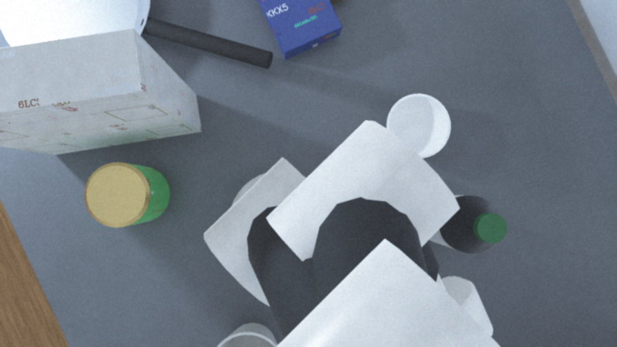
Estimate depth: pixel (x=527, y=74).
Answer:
Looks like 73.7 centimetres.
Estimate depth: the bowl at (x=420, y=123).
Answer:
Looks like 72.5 centimetres.
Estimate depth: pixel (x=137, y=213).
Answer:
Looks like 60.2 centimetres.
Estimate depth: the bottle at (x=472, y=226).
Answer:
Looks like 55.4 centimetres.
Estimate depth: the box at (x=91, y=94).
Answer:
Looks like 42.2 centimetres.
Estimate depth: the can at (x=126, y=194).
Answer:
Looks like 60.2 centimetres.
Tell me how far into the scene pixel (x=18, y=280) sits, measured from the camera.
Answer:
I'd estimate 148.8 centimetres.
